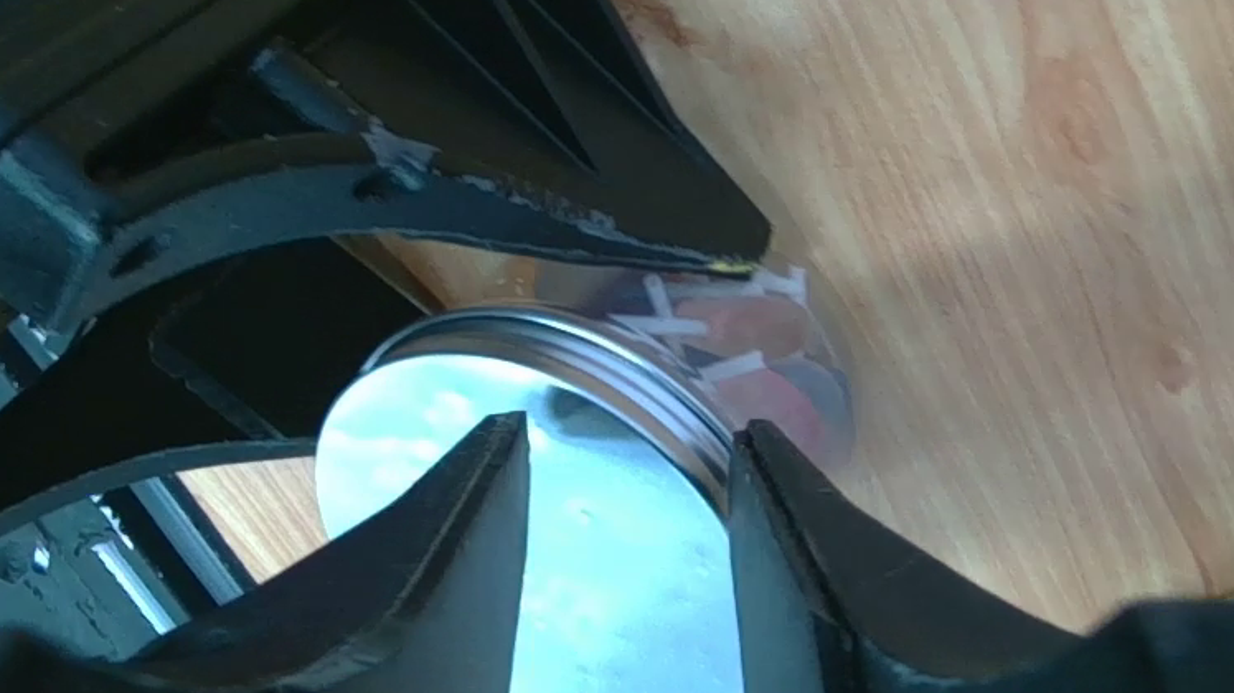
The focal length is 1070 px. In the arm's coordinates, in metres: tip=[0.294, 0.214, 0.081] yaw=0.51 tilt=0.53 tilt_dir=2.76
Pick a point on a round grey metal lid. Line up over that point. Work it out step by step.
Round grey metal lid: at (629, 657)
Going straight down, the gripper lands at: (623, 438)
Gap right in the image ≈ 0.000 m
Gap up in the image ≈ -0.043 m
Image right, in the arm's axes = (cos(yaw), sin(yaw)) = (cos(0.51), sin(0.51)) = (0.873, 0.488)
Image up, in the arm's axes = (-sin(yaw), cos(yaw)) = (-0.488, 0.873)
Move = gap right × image right + gap up × image up = 0.000 × (0.873, 0.488) + (-0.043) × (-0.488, 0.873) = (0.021, -0.038) m
Goal = tip + move = (0.294, 0.214) + (0.021, -0.038) = (0.315, 0.176) m
Length of the move = √(0.021² + (-0.038)²) = 0.043 m
Lined up before moving (within 0.02 m)? 0.043 ≥ 0.02, so no
